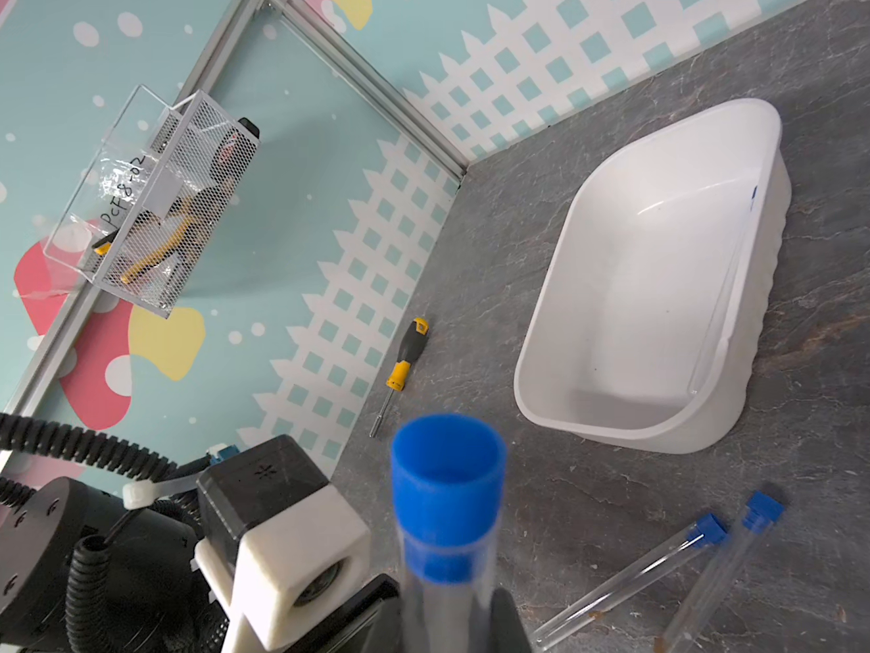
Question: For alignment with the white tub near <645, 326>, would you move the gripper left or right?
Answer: right

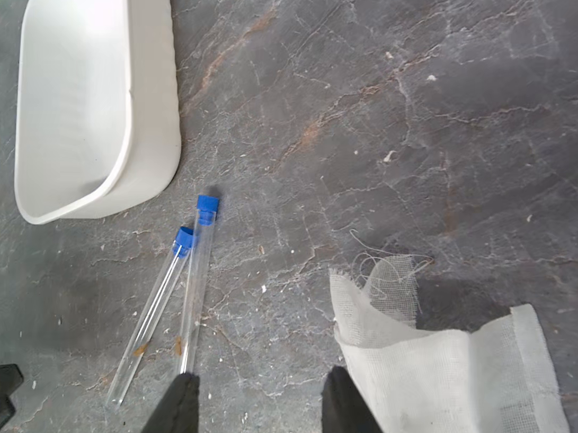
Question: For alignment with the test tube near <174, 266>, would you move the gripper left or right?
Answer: left

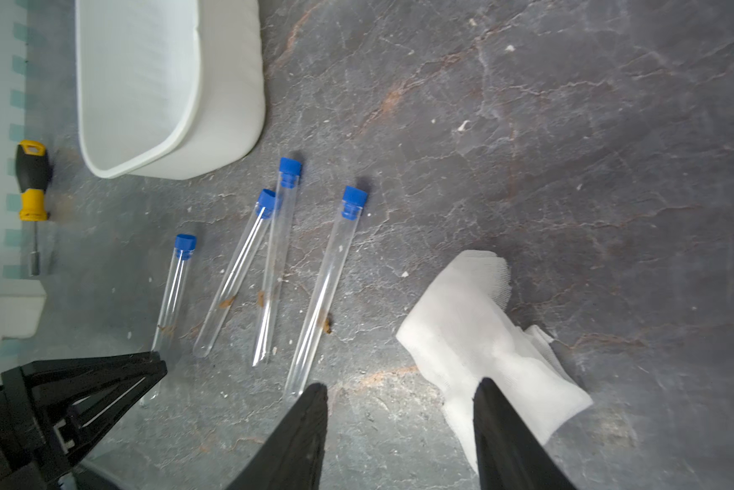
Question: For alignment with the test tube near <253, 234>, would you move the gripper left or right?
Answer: left

